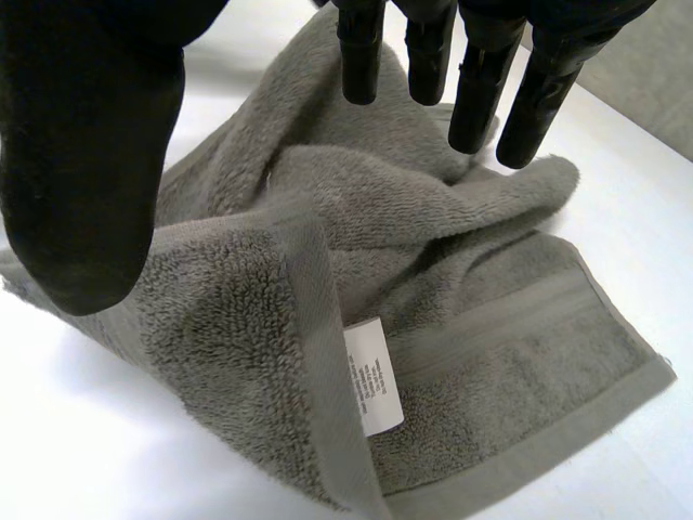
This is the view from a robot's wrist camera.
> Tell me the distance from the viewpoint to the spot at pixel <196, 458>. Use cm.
22.2
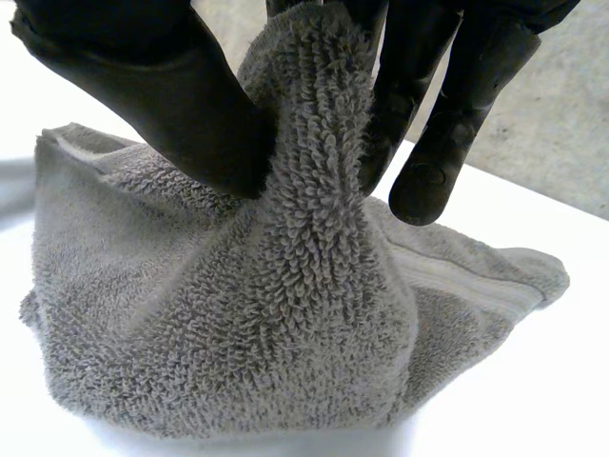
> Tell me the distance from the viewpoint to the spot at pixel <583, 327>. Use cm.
30.7
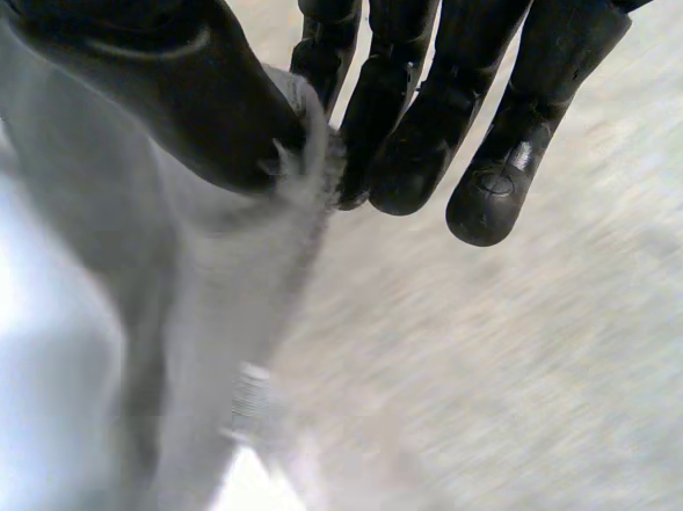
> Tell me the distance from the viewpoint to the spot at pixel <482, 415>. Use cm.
56.4
